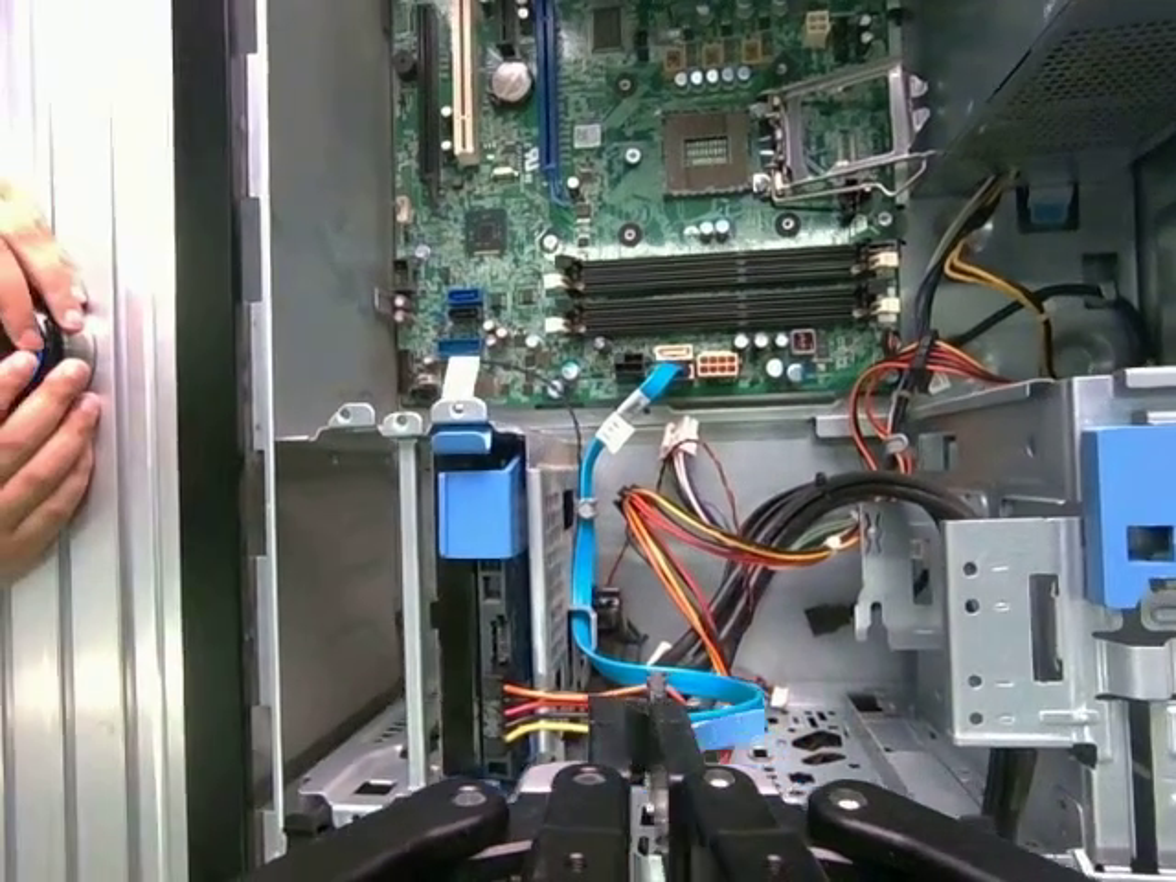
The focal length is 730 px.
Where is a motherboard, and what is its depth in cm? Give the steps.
Position in the image: (644, 182)
Edges: (395, 203), (901, 203)
Size in pixels = 901 - 395 = 506 px
Actual size ≈ 24.7 cm
Depth = focal length * actual size / size in pixels = 730 * 24.7 / 506 = 35.6 cm
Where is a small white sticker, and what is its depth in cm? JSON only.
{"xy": [614, 430], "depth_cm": 30.4}
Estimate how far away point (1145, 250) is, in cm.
32.6
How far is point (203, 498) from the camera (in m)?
0.214
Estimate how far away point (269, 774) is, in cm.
21.8
